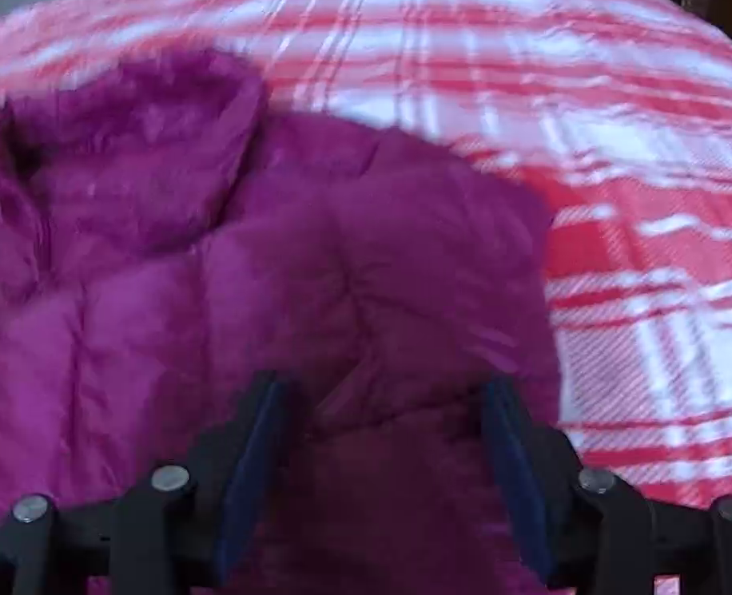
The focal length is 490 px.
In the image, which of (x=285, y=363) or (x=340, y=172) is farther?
(x=340, y=172)

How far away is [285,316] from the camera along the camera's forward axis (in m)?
0.151

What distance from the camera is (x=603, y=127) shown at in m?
0.269

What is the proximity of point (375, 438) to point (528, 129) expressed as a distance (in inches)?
8.65

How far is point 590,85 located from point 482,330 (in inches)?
10.71

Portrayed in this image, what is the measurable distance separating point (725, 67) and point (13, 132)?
590 mm

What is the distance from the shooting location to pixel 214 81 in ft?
0.761

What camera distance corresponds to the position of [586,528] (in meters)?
0.070

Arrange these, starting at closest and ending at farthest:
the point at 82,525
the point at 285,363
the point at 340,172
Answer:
1. the point at 82,525
2. the point at 285,363
3. the point at 340,172

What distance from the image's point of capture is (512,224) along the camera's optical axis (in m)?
0.172

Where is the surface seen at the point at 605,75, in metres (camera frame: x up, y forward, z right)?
(0.172, 0.326, 0.188)

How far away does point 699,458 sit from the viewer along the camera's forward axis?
125 mm

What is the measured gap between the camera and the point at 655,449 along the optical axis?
131mm

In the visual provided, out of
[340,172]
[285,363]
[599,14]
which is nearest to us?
[285,363]

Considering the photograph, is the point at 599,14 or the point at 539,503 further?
the point at 599,14

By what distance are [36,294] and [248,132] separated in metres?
0.122

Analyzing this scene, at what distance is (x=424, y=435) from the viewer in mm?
124

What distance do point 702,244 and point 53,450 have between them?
10.66 inches

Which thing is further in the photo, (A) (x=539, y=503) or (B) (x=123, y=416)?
(B) (x=123, y=416)

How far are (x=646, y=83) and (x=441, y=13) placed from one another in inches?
9.46

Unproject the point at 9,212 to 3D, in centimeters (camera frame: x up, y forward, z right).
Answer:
(3.9, 19.9, -18.1)

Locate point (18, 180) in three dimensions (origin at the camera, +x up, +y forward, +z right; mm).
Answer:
(59, 209, -186)

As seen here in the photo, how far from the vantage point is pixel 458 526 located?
0.354 ft
